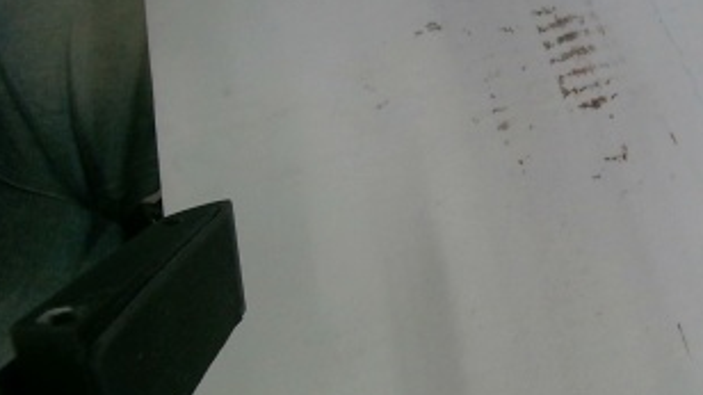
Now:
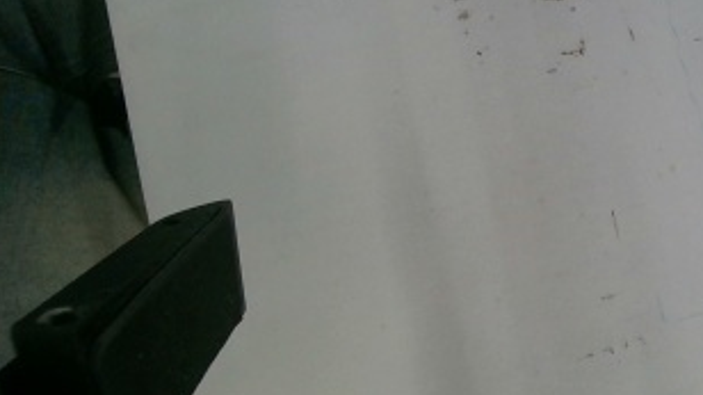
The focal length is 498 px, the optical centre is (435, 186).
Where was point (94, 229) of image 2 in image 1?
hidden
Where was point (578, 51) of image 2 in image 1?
[621, 156]
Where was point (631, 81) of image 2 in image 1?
[679, 184]
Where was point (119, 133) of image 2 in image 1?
hidden
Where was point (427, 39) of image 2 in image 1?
[468, 150]
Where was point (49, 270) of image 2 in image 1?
out of view
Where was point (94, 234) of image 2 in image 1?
hidden
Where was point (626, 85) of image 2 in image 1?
[675, 189]
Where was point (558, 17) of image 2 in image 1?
[596, 124]
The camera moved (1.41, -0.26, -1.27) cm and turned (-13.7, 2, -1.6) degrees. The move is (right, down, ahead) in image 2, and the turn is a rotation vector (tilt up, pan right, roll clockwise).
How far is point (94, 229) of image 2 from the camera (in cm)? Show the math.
Same point in image 1: hidden, so can't triangulate
Estimated depth ≈ 33.9 cm
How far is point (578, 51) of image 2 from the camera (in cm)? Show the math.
Same point in image 1: (621, 156)
Lens distortion: small
Corrected for the turn = (621, 156) rotated by (13.7, -2, 1.6) degrees = (611, 39)
Parallax in x = 611 - 578 = 33 px
Pixels from centre = 611 - 435 = 176 px
Depth = (focal length * move right - pixels from centre * move ahead) / parallax = (498 * 1.41 - 176 * (-1.27)) / 33 = (702.18 - (-223.52)) / 33 = 925.7 / 33 = 28.1 cm
